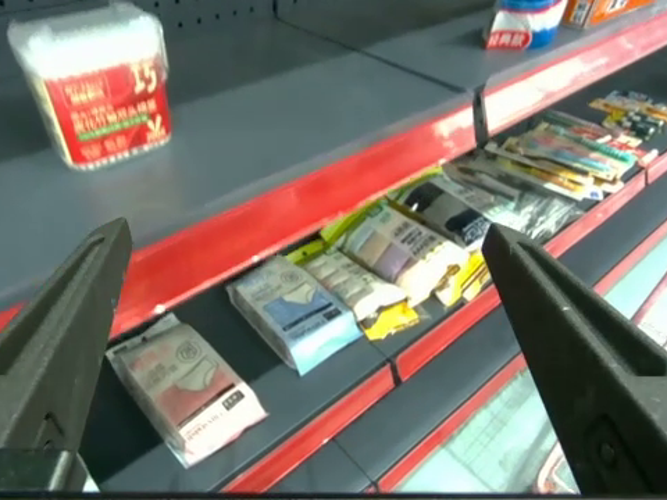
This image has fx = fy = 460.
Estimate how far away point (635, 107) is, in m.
1.27
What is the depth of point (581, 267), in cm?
134.3
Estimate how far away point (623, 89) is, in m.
1.36
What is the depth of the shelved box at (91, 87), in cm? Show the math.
Physical size ≈ 8.9 cm
Edges: (35, 99), (167, 73)
Apparent size = √((167 - 35)² + (99 - 73)²) = 135 px
Distance from the camera = focal length × physical size / apparent size = 460 × 8.9 / 135 = 30.3 cm
